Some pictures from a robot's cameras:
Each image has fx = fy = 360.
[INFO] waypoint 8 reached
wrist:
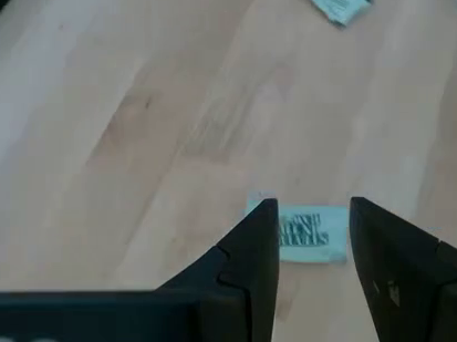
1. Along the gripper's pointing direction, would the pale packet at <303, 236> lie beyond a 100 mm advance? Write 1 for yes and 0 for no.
0
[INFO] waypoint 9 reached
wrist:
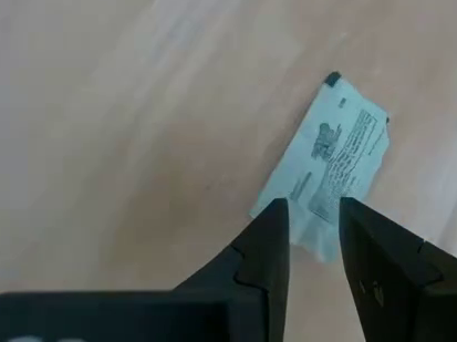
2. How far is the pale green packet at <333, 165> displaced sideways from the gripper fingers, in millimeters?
right 9
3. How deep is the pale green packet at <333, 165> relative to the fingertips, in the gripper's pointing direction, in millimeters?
19
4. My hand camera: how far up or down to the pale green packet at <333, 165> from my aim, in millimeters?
up 6
